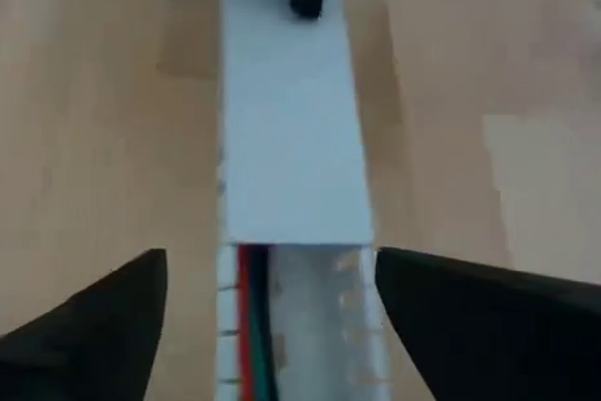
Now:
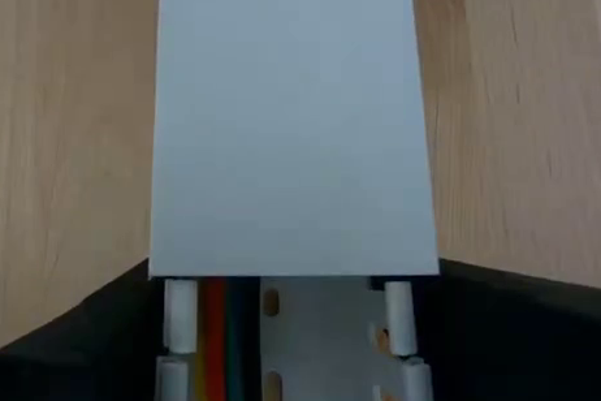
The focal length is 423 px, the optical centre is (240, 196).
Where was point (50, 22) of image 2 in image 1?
[142, 126]
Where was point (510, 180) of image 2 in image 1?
[437, 234]
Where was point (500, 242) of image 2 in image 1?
hidden
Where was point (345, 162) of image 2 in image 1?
[339, 213]
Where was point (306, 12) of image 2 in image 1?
[316, 135]
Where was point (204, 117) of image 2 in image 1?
[264, 188]
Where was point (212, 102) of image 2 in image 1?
[268, 180]
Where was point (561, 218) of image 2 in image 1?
[470, 259]
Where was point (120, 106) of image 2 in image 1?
[188, 180]
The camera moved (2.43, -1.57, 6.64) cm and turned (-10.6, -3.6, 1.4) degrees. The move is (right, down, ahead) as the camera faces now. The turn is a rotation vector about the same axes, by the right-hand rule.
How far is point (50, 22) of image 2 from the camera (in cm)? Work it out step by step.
In image 1: (142, 126)
Lens distortion: small
Corrected for the turn = (142, 126) rotated by (10.6, 3.6, -1.4) degrees = (163, 46)
Shift in x = 163 - 50 = 113 px
Pixels from centre = 163 - 240 = -77 px
Depth = (focal length * move right - pixels from centre * move ahead) / shift = (423 * 2.43 - (-77) * 6.64) / 113 = (1027.89 - (-511.28)) / 113 = 1539.17 / 113 = 13.6 cm
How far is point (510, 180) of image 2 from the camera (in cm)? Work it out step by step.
In image 1: (437, 234)
Lens distortion: small
Corrected for the turn = (437, 234) rotated by (10.6, 3.6, -1.4) degrees = (471, 150)
Shift in x = 471 - 510 = -39 px
Pixels from centre = 471 - 240 = 231 px
Depth = (focal length * move right - pixels from centre * move ahead) / shift = (423 * 2.43 - 231 * 6.64) / (-39) = (1027.89 - 1533.84) / (-39) = -505.95 / (-39) = 13.0 cm
